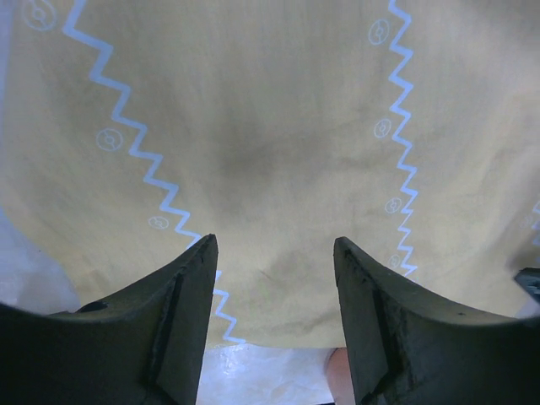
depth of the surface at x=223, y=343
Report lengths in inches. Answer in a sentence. The estimated depth of the surface at x=223, y=343 from the camera is 8.6 inches.
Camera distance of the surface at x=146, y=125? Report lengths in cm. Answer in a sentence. The distance between the lens and the surface at x=146, y=125 is 15.0 centimeters.
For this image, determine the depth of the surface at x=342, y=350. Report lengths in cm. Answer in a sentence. The surface at x=342, y=350 lies at roughly 28.1 centimeters from the camera.
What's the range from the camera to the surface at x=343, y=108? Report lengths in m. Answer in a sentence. The depth of the surface at x=343, y=108 is 0.172 meters.
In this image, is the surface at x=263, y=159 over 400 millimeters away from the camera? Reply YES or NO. NO
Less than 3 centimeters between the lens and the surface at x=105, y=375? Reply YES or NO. NO
